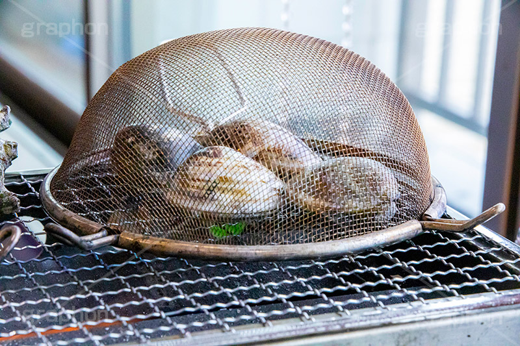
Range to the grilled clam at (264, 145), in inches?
23.4 in.
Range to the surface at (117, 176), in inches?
24.3 in.
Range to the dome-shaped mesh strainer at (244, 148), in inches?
23.4 in.
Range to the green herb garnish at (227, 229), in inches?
23.4 in.
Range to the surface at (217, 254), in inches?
21.9 in.
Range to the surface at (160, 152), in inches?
23.8 in.
